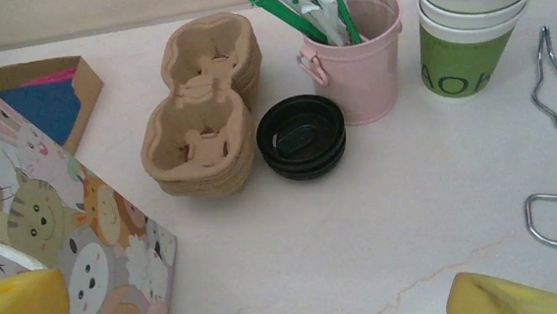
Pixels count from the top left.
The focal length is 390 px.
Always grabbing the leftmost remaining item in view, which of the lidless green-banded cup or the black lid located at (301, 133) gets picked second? The lidless green-banded cup
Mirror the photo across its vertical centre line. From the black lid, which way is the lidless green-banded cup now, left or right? Left
